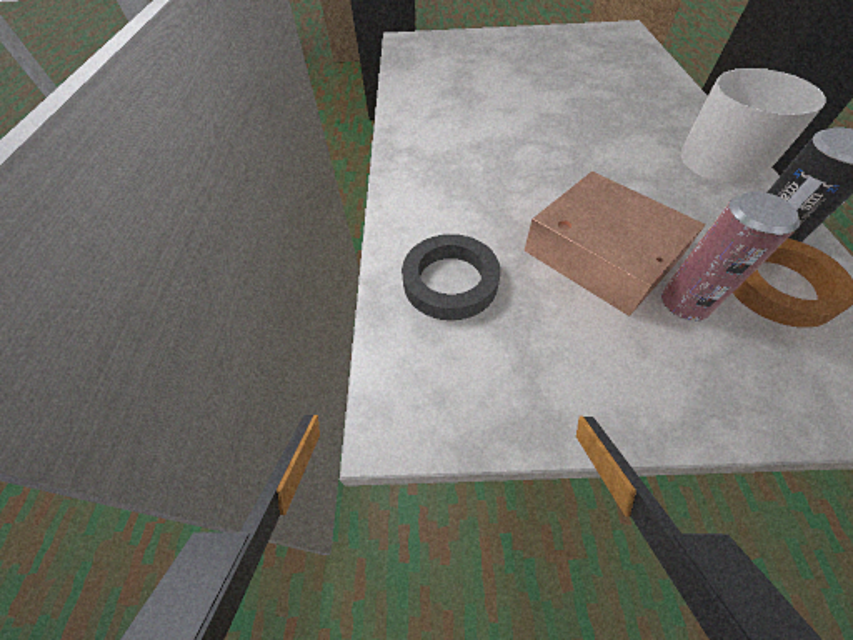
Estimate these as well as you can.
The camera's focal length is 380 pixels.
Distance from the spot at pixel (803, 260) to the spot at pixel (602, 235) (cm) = 24.4 centimetres
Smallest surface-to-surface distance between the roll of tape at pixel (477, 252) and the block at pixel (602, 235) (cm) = 5.0 centimetres
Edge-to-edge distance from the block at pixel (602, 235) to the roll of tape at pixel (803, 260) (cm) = 4.7 centimetres
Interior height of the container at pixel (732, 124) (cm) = 9.6 centimetres
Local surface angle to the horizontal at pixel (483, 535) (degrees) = 0°
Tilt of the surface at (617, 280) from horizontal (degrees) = 90°
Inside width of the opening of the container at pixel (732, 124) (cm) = 12.0 centimetres
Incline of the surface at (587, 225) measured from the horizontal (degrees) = 0°
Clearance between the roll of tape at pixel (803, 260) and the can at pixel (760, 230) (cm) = 3.4 centimetres
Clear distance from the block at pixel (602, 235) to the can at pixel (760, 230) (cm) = 0.8 centimetres
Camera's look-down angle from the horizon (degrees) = 55°
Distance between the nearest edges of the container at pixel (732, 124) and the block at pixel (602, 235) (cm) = 17.1 centimetres
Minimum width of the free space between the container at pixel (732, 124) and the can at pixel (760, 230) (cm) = 22.2 centimetres
